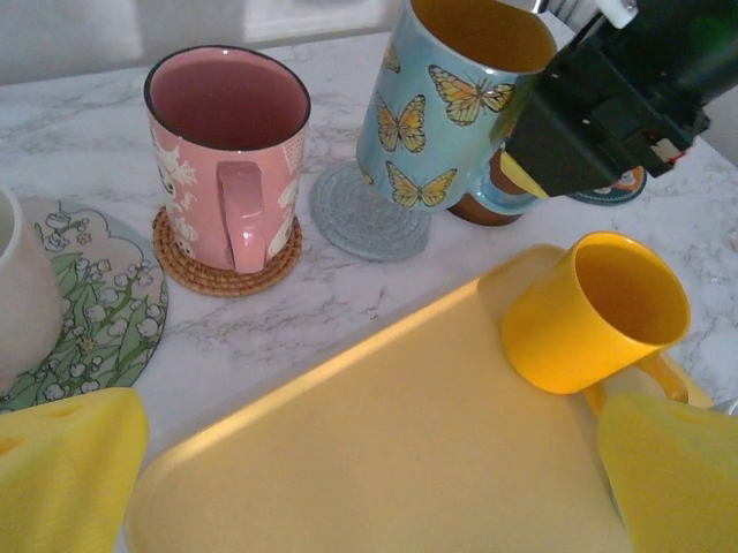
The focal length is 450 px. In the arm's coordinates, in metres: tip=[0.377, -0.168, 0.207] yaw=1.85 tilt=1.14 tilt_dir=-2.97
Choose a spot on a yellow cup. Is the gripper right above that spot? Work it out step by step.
Yellow cup: at (570, 317)
Going straight down, the gripper lands at: (291, 518)
Gap right in the picture ≈ 0.145 m
Gap up in the picture ≈ 0.103 m
Picture right, in the arm's axes = (cos(yaw), sin(yaw)) = (cos(1.85), sin(1.85)) = (-0.276, 0.961)
Picture up, in the arm's axes = (-sin(yaw), cos(yaw)) = (-0.961, -0.276)
Move = gap right × picture right + gap up × picture up = 0.145 × (-0.276, 0.961) + 0.103 × (-0.961, -0.276) = (-0.139, 0.111) m
New position = tip + move = (0.377, -0.168) + (-0.139, 0.111) = (0.238, -0.057) m
Length of the move = √((-0.139)² + 0.111²) = 0.178 m
Lined up (within 0.02 m)? 0.178 ≥ 0.02, so no
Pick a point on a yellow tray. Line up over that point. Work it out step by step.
Yellow tray: at (411, 444)
Going straight down, the gripper lands at: (291, 518)
Gap right in the picture ≈ 0.070 m
Gap up in the picture ≈ 0.044 m
Picture right, in the arm's axes = (cos(yaw), sin(yaw)) = (cos(1.85), sin(1.85)) = (-0.276, 0.961)
Picture up, in the arm's axes = (-sin(yaw), cos(yaw)) = (-0.961, -0.276)
Move = gap right × picture right + gap up × picture up = 0.070 × (-0.276, 0.961) + 0.044 × (-0.961, -0.276) = (-0.062, 0.055) m
New position = tip + move = (0.377, -0.168) + (-0.062, 0.055) = (0.315, -0.113) m
Length of the move = √((-0.062)² + 0.055²) = 0.083 m
Already lined up (within 0.02 m)? 0.083 ≥ 0.02, so no
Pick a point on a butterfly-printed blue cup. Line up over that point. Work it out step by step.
Butterfly-printed blue cup: at (462, 62)
Going straight down, the gripper lands at: (291, 518)
Gap right in the picture ≈ 0.043 m
Gap up in the picture ≈ 0.172 m
Picture right, in the arm's axes = (cos(yaw), sin(yaw)) = (cos(1.85), sin(1.85)) = (-0.276, 0.961)
Picture up, in the arm's axes = (-sin(yaw), cos(yaw)) = (-0.961, -0.276)
Move = gap right × picture right + gap up × picture up = 0.043 × (-0.276, 0.961) + 0.172 × (-0.961, -0.276) = (-0.177, -0.006) m
New position = tip + move = (0.377, -0.168) + (-0.177, -0.006) = (0.200, -0.174) m
Length of the move = √((-0.177)² + (-0.006)²) = 0.177 m
Already lined up (within 0.02 m)? 0.177 ≥ 0.02, so no
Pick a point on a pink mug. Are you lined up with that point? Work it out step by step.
Pink mug: at (228, 110)
Going straight down, the gripper lands at: (291, 518)
Gap right in the picture ≈ -0.073 m
Gap up in the picture ≈ 0.217 m
Picture right, in the arm's axes = (cos(yaw), sin(yaw)) = (cos(1.85), sin(1.85)) = (-0.276, 0.961)
Picture up, in the arm's axes = (-sin(yaw), cos(yaw)) = (-0.961, -0.276)
Move = gap right × picture right + gap up × picture up = -0.073 × (-0.276, 0.961) + 0.217 × (-0.961, -0.276) = (-0.188, -0.130) m
New position = tip + move = (0.377, -0.168) + (-0.188, -0.130) = (0.189, -0.298) m
Length of the move = √((-0.188)² + (-0.130)²) = 0.229 m
Lined up (within 0.02 m)? 0.229 ≥ 0.02, so no
